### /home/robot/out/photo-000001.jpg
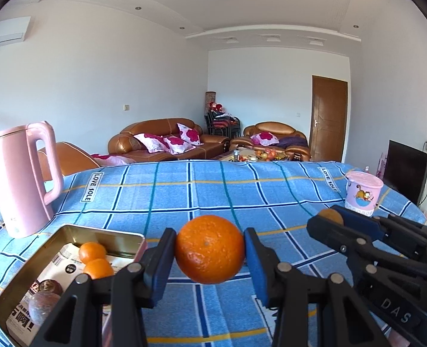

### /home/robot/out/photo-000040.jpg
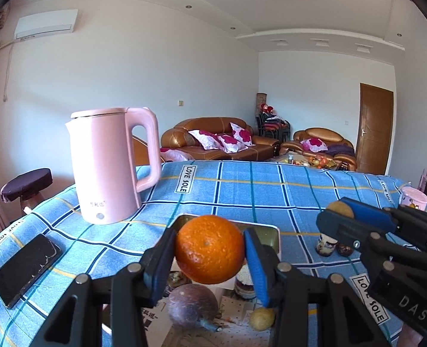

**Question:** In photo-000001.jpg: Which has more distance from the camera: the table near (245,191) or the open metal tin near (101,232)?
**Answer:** table

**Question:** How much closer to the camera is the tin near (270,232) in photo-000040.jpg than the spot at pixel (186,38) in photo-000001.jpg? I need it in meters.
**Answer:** 3.00

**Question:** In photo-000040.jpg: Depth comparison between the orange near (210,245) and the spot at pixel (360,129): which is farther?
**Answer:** spot at pixel (360,129)

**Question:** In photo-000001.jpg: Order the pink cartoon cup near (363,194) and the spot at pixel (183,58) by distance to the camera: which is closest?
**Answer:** pink cartoon cup near (363,194)

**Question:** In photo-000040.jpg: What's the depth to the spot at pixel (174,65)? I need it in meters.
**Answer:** 2.41

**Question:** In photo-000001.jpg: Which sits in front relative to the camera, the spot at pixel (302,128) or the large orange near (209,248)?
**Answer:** large orange near (209,248)

